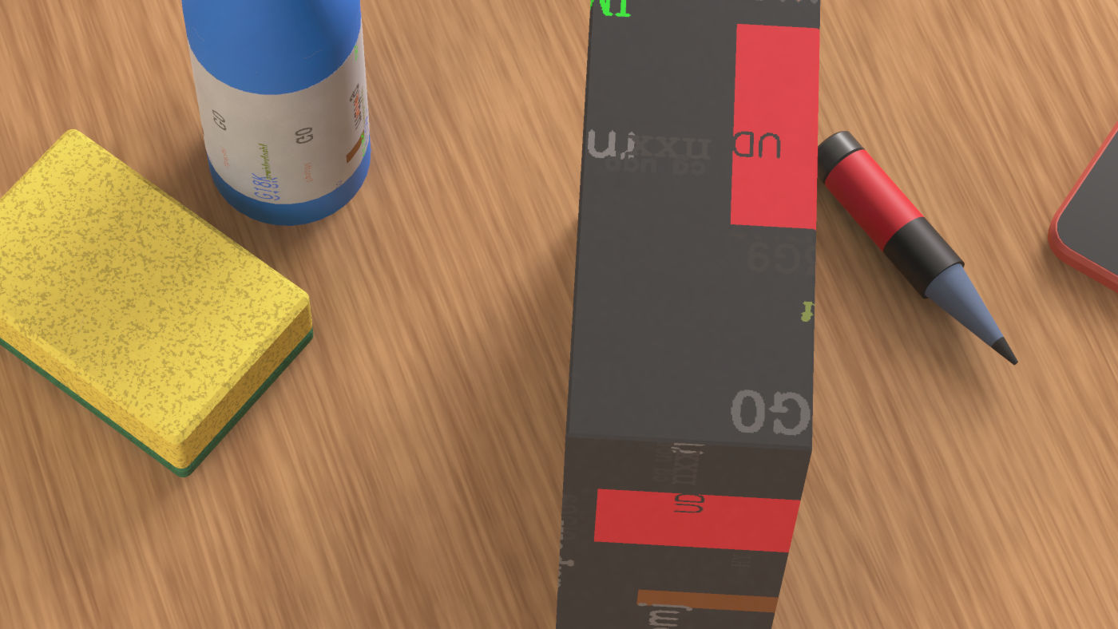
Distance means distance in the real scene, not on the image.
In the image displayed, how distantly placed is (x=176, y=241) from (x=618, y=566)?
211 millimetres

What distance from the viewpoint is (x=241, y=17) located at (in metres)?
0.905

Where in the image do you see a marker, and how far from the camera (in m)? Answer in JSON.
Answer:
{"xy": [905, 235], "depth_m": 0.987}

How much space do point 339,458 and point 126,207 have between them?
104 mm

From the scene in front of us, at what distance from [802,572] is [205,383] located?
19.3cm

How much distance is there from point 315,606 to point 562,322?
0.124 metres

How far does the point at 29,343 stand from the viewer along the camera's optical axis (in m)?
0.958

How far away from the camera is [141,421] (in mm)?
942

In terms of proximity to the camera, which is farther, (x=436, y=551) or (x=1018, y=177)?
(x=1018, y=177)

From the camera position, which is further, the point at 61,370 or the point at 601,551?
the point at 61,370

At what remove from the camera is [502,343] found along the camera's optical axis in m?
0.986

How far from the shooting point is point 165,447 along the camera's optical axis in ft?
3.104

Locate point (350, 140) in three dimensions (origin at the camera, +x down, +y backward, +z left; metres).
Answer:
(-0.055, -0.976, 0.066)

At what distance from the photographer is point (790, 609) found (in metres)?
0.947

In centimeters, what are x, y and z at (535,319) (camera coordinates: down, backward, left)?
(0.2, -99.0, 0.8)

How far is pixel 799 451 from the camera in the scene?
761 millimetres

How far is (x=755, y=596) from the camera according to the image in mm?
850

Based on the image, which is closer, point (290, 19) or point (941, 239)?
point (290, 19)
